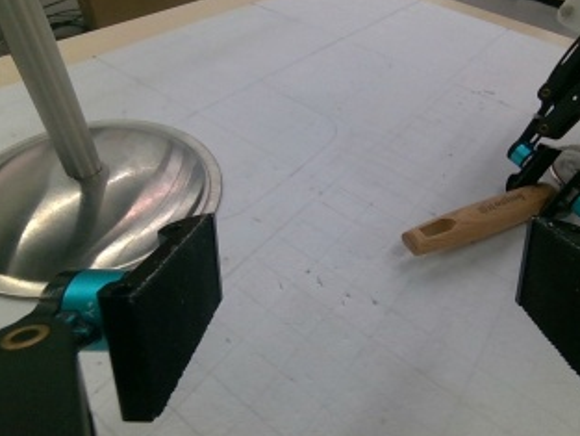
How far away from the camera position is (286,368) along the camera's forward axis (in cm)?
18.3

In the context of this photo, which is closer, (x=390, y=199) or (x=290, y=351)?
(x=290, y=351)

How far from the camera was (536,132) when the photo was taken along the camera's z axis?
247mm

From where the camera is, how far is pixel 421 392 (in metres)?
0.176

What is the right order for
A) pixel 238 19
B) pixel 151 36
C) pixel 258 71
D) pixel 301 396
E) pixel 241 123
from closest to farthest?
pixel 301 396, pixel 241 123, pixel 258 71, pixel 151 36, pixel 238 19

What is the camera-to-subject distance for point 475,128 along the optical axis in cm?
32.1

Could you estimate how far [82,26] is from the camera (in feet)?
5.988

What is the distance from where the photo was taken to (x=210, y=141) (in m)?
0.295

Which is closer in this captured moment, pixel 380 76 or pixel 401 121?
pixel 401 121

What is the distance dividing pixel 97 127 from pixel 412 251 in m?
0.230

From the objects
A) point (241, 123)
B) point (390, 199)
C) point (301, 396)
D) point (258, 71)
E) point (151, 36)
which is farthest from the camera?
point (151, 36)

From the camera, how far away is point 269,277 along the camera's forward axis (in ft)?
0.712

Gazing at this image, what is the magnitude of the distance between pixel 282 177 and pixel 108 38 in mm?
263

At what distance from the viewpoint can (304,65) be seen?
381 millimetres

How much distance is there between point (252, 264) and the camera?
0.222 m

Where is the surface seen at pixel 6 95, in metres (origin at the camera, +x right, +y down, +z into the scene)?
(-0.212, -0.092, 0.324)

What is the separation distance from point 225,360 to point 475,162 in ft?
0.739

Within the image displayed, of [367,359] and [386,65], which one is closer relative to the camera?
[367,359]

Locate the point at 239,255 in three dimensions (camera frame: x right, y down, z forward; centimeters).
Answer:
(-2.7, 2.1, 22.7)

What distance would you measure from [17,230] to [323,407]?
180 millimetres

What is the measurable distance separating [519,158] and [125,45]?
14.12 inches

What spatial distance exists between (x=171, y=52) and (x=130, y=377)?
372 mm

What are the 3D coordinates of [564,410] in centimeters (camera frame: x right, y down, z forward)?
(12.4, 8.8, 17.0)
